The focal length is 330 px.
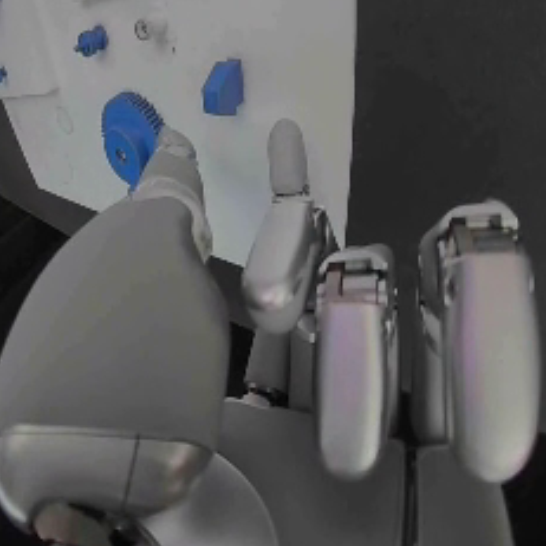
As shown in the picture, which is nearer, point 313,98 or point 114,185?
point 313,98

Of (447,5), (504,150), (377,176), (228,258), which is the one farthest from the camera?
(228,258)

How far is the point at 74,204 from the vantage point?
298 millimetres

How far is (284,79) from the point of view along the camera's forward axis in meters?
0.136

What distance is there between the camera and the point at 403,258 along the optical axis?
17.4cm

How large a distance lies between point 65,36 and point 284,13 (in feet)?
0.525

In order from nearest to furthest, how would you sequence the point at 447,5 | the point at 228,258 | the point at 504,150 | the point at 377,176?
the point at 447,5, the point at 504,150, the point at 377,176, the point at 228,258

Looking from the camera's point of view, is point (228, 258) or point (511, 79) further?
point (228, 258)

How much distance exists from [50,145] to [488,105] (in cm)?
33.5

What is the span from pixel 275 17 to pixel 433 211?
104mm

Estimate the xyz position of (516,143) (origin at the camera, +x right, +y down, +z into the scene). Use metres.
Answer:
(0.106, -0.040, 0.113)

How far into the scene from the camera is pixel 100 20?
15.0 cm

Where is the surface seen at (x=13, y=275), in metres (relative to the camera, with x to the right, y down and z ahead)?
(-0.604, 0.022, 0.604)

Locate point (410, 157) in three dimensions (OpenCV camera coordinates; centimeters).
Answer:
(6.4, -4.1, 13.8)

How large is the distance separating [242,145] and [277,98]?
0.034m

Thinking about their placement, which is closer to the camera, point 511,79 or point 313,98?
point 511,79

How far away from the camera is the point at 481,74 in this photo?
105mm

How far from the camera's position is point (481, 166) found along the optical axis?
0.126 m

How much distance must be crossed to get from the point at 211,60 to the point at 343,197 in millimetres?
88

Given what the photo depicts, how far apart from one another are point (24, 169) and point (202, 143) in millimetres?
295

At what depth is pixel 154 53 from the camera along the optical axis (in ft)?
0.499

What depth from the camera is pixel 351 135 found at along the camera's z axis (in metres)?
0.143

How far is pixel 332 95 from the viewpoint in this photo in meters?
0.134
